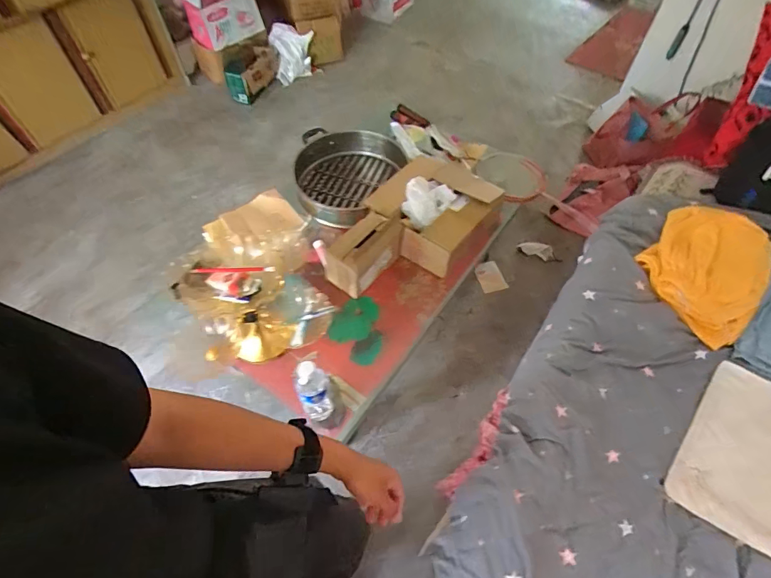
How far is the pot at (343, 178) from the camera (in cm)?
140.5
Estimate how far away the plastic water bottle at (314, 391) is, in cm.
92.3
